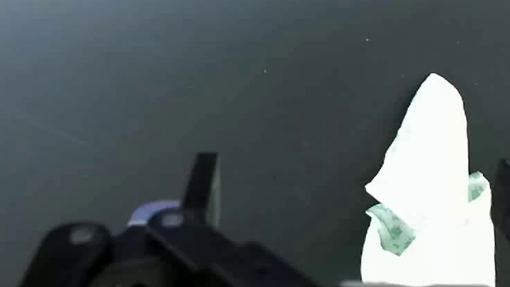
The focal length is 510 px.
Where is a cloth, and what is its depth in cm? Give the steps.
Position in the image: (429, 247)
Endpoints: (373, 178), (488, 182)
Size in pixels = sqrt((488 - 373)^2 + (182 - 178)^2) = 115 px
Physical size: about 12.6 cm
Distance = focal length * physical size / size in pixels = 510 * 12.6 / 115 = 55.9 cm
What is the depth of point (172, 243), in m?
0.106
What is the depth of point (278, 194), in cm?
67.0
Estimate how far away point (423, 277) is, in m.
0.515
